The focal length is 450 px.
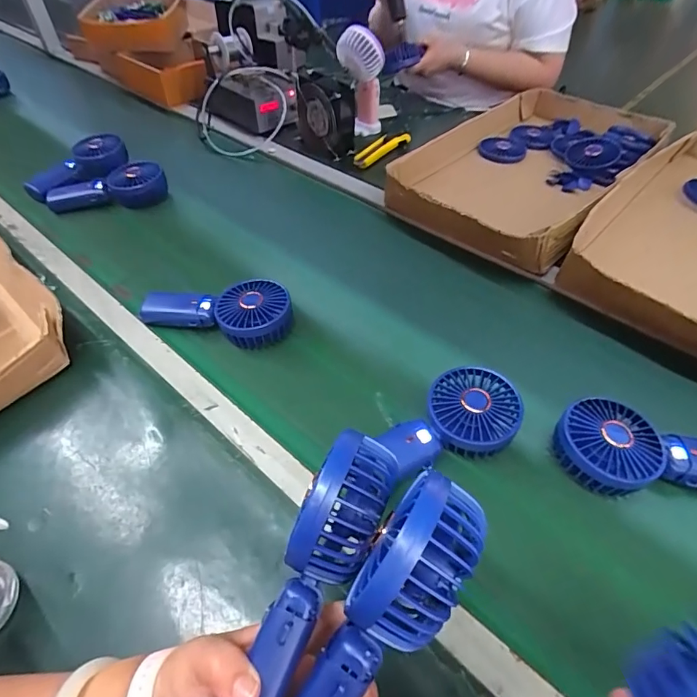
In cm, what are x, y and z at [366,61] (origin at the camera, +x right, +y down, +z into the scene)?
(3.2, -52.0, 81.9)

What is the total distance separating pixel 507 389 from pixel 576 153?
1.928ft

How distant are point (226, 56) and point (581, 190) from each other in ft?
2.38

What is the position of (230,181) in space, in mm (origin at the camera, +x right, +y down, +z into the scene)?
(-244, -344, 930)

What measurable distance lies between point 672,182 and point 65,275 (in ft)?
3.09

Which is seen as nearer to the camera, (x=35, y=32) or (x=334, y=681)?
(x=334, y=681)

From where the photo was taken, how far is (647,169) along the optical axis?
770mm

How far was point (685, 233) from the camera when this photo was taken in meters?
0.67

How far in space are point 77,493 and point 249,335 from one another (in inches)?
8.74

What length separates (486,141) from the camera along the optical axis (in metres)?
0.85

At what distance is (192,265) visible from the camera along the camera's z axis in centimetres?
68.5

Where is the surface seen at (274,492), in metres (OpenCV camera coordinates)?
(-0.066, 0.129, 0.403)

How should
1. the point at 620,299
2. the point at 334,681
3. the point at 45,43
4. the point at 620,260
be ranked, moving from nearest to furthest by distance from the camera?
the point at 334,681 < the point at 620,299 < the point at 620,260 < the point at 45,43

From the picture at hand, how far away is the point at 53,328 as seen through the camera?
0.48m

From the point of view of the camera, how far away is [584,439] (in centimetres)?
40.4

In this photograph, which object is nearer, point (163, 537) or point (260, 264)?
point (163, 537)

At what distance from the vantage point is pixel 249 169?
87.5 cm

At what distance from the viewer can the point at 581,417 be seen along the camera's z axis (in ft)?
1.37

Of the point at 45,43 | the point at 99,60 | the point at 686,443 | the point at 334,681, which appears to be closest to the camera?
the point at 334,681

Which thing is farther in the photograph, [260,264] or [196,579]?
[260,264]

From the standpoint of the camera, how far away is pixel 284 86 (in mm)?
905

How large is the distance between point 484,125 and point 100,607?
92.4cm

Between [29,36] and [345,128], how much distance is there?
0.96 metres
